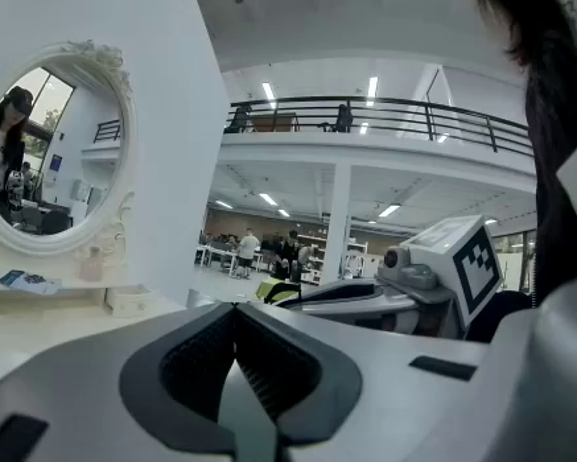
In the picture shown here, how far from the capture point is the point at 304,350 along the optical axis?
6.5 cm

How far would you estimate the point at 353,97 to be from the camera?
127.31 inches

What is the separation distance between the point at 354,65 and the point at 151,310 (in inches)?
212.09

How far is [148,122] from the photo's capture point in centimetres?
58.7

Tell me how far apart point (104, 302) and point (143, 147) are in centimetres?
60.2

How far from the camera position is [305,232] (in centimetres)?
582.7

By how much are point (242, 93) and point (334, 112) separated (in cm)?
274.4

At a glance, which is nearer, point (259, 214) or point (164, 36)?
point (164, 36)

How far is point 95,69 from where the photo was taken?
0.308m

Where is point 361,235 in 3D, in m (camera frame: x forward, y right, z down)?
(6.356, 2.278, 0.167)

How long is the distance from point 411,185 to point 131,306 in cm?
431.3

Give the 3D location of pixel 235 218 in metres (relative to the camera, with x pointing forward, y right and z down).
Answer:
(5.771, -1.558, -0.361)

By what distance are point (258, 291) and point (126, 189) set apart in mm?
3184

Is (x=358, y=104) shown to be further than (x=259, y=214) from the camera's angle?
No

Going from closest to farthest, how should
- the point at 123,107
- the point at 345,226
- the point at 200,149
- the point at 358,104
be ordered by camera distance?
1. the point at 123,107
2. the point at 200,149
3. the point at 345,226
4. the point at 358,104

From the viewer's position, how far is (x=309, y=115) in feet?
11.066

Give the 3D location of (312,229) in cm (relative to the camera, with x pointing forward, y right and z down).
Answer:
(584.3, 68.4, -5.3)

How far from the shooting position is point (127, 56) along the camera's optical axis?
0.383 m

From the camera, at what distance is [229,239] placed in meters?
5.603

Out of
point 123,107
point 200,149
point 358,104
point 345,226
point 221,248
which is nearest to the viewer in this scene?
point 123,107

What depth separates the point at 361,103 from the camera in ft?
11.206

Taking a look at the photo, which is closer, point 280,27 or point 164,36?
point 164,36

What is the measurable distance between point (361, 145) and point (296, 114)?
1.418m
